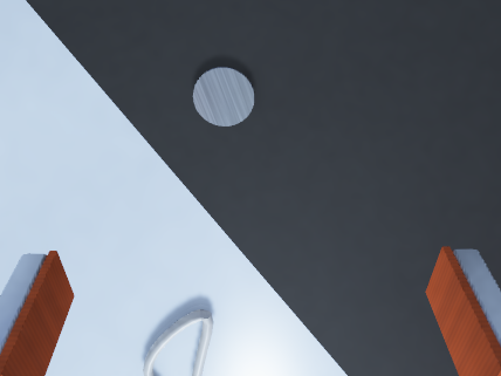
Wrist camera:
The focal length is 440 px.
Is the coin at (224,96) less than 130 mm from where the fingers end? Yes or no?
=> yes
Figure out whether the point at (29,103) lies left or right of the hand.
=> left
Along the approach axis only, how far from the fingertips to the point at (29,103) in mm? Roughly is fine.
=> 74 mm
